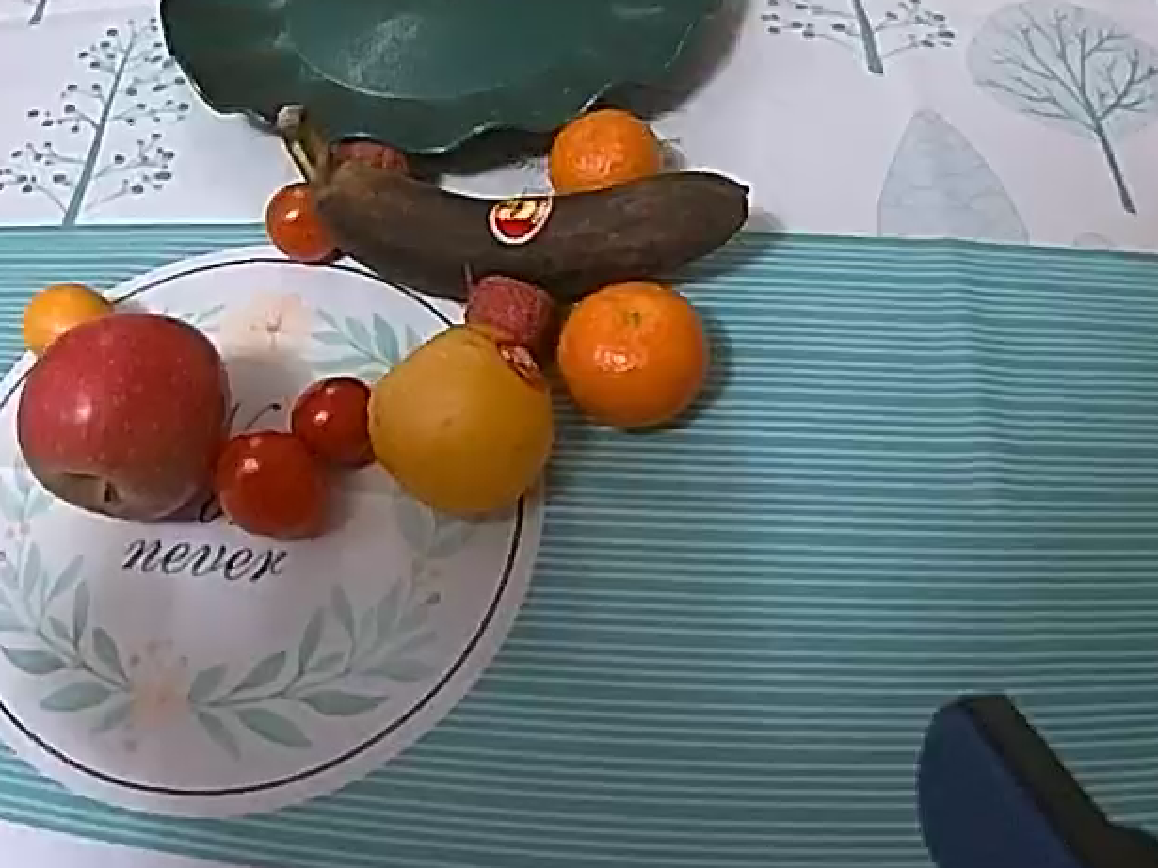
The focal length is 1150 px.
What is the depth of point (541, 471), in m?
0.329
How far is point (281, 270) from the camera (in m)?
0.410
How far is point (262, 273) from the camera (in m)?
0.410
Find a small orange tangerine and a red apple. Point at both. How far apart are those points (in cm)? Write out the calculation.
Small orange tangerine: pixel (629, 353), depth ≈ 33.4 cm
Red apple: pixel (121, 411), depth ≈ 31.6 cm
Offset across the image ≈ 14.6 cm
Depth offset = 33.4 − 31.6 = 1.8 cm
Straight-line distance = √(offset across the image² + depth offset²) = √(14.6² + 1.8²) = 14.7 cm
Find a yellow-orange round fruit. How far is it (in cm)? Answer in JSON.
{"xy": [458, 422], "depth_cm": 31.7}
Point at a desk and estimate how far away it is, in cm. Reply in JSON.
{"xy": [1089, 428], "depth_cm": 33.2}
